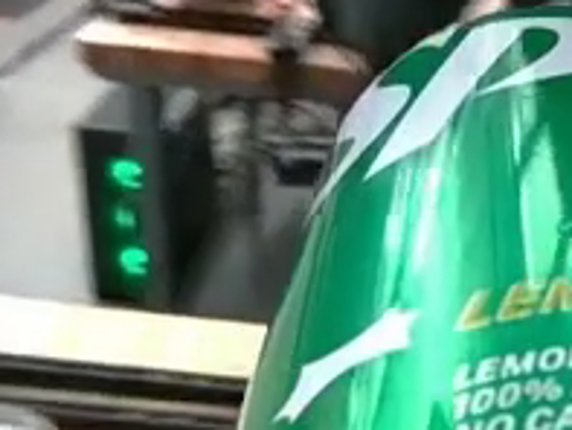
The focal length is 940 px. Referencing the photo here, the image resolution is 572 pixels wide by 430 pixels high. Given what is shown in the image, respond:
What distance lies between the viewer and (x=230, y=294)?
243.4 centimetres

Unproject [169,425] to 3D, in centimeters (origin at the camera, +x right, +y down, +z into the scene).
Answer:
(-9.3, 17.4, 79.6)

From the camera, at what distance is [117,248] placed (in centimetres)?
241.5

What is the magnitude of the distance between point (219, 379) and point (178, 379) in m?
0.034

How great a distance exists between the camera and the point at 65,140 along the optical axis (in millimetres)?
3568

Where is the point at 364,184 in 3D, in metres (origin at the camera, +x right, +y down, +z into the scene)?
(0.009, -0.003, 0.104)

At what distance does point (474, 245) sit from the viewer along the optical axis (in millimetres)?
81

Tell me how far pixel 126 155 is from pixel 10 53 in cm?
216.2

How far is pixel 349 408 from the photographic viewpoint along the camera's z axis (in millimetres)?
72

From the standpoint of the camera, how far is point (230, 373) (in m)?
0.860

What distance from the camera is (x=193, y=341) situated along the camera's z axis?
0.910 metres

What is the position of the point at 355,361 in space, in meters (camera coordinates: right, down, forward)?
(0.006, 0.012, 0.077)

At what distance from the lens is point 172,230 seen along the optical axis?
2203 millimetres

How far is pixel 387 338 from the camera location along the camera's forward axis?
0.250ft
